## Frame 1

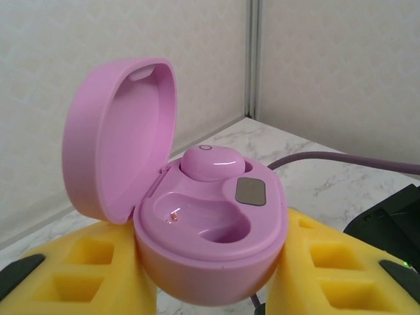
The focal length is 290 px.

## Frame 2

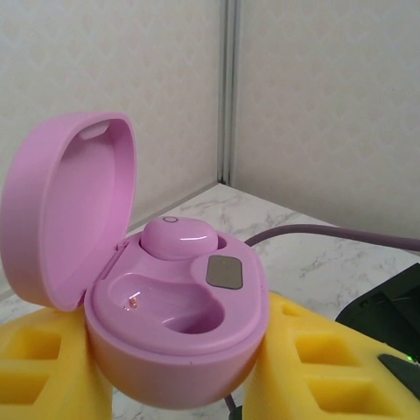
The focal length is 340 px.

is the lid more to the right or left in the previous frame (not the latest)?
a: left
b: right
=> a
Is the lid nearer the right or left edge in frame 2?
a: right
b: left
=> b
